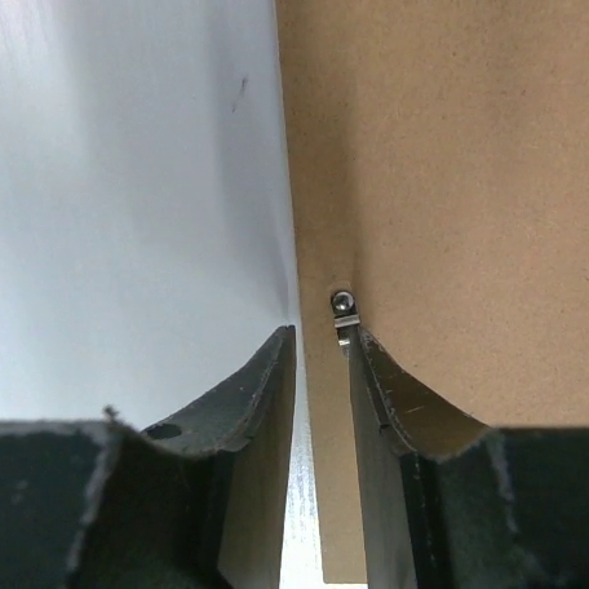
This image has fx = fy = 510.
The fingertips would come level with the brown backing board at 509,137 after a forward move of 4.0 centimetres.
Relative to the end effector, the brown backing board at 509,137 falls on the right.
